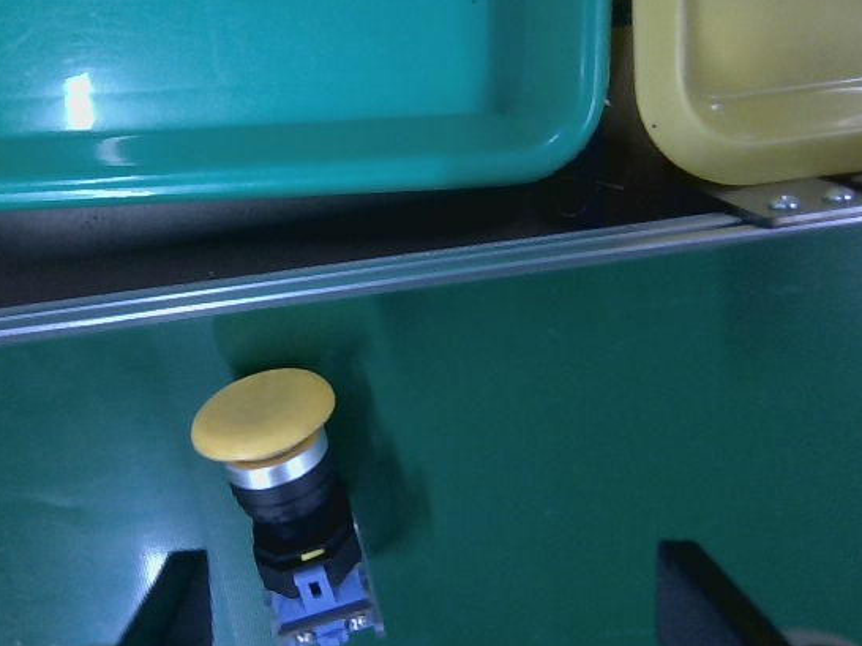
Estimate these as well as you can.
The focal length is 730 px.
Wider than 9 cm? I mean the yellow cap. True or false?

False.

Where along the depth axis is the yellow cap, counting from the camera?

Approx. 19.3 cm.

